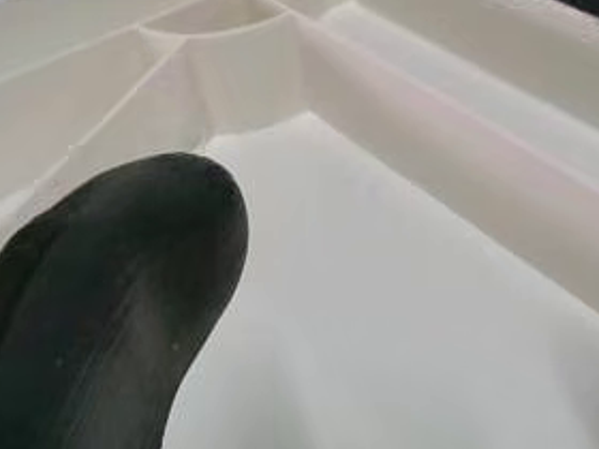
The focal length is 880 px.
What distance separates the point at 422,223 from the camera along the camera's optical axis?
0.761 ft

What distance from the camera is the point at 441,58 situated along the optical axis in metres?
0.283

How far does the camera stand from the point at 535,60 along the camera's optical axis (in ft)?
0.827

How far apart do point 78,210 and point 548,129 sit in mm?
191

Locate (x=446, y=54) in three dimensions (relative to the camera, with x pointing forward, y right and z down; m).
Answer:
(0.283, 0.049, -0.057)

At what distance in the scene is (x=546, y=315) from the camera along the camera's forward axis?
0.668ft

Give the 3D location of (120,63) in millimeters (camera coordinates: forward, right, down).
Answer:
(265, -52, -49)

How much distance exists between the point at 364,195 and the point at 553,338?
7.0 cm

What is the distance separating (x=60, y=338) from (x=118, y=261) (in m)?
0.010

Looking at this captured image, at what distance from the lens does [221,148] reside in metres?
0.272

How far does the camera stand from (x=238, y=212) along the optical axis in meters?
0.102

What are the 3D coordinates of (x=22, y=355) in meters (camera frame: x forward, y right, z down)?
(0.067, -0.020, 0.009)

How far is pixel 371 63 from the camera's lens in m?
0.244

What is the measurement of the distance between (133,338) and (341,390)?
5.07 inches

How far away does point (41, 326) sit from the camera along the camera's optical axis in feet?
0.226

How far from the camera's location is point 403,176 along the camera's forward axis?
0.808 feet
